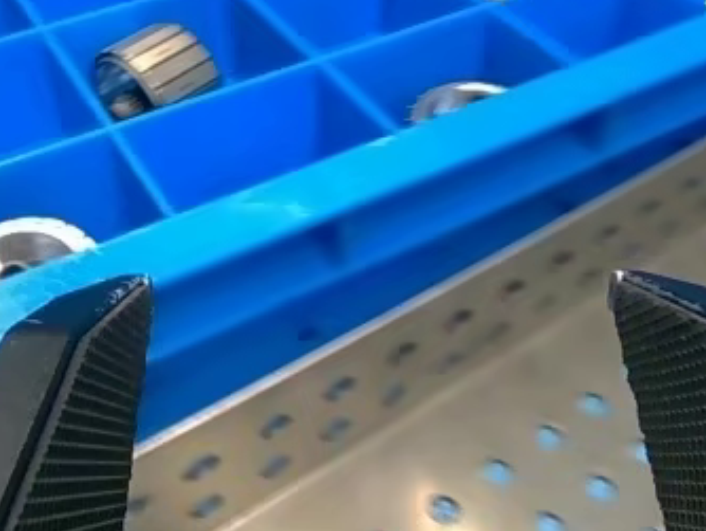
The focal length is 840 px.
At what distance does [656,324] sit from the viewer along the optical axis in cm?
9.9

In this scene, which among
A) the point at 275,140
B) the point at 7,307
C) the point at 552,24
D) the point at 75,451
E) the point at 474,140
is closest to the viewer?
the point at 75,451

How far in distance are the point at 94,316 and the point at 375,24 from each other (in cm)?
23.8

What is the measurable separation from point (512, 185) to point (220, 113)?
0.077 m

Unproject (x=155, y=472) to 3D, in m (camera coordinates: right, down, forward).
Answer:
(-0.035, 0.036, 0.149)

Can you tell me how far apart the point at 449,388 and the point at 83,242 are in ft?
0.302

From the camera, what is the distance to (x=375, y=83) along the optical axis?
0.242m

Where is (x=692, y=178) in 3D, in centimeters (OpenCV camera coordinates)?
(8.6, -2.2, 22.2)

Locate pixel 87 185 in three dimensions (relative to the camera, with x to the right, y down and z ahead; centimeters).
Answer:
(-6.5, -2.0, 20.3)

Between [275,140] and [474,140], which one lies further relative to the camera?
[275,140]

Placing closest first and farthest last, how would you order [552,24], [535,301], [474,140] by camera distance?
[474,140] < [535,301] < [552,24]

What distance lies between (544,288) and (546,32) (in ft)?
0.354

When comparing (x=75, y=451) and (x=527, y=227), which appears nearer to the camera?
(x=75, y=451)

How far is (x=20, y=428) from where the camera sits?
0.068 m

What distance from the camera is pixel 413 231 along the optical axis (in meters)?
0.183

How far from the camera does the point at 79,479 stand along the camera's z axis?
0.075 metres

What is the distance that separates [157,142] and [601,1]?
6.47 inches

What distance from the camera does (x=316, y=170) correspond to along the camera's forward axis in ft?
0.549

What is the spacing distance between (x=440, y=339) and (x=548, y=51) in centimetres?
10.1

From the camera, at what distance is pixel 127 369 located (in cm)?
9.4

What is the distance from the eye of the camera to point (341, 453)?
7.56 inches

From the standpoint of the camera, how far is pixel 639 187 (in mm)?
204
